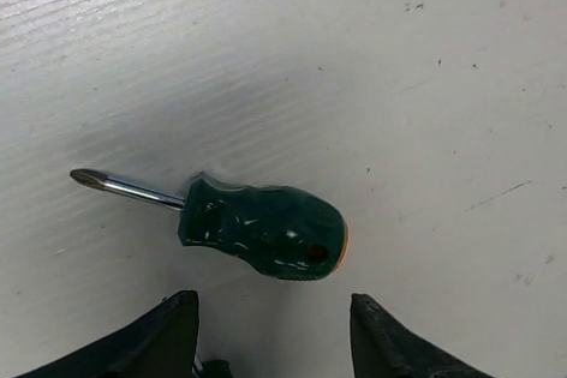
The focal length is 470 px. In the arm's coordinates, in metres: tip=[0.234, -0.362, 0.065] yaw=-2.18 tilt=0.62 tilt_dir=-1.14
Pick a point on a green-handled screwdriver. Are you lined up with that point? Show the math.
Green-handled screwdriver: pixel (280, 228)
Going straight down, the gripper lands at: (251, 274)
Error right in the picture ~ 0.009 m
Error up in the picture ~ 0.019 m
Picture right, in the arm's axes = (cos(yaw), sin(yaw)) = (cos(-2.18), sin(-2.18)) = (-0.572, -0.820)
Picture up, in the arm's axes = (-sin(yaw), cos(yaw)) = (0.820, -0.572)
Move = error right * picture right + error up * picture up = 0.009 * (-0.572, -0.820) + 0.019 * (0.820, -0.572) = (0.010, -0.018) m
Target = tip + move = (0.234, -0.362) + (0.010, -0.018) = (0.244, -0.380) m
Length of the move = sqrt(0.010**2 + (-0.018)**2) = 0.021 m
Lined up (within 0.02 m)? 0.021 >= 0.02, so no
